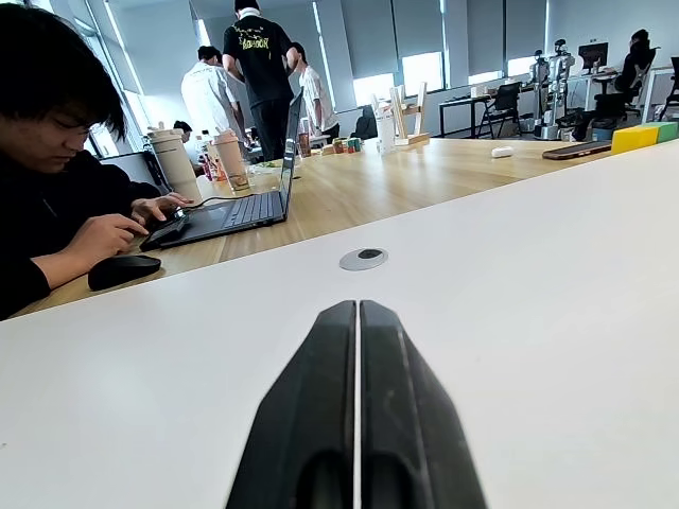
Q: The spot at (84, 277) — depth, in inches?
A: 21.0
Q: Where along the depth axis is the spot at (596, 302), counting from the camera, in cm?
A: 24.0
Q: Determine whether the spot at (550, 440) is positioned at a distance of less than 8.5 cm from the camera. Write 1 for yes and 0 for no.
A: 0
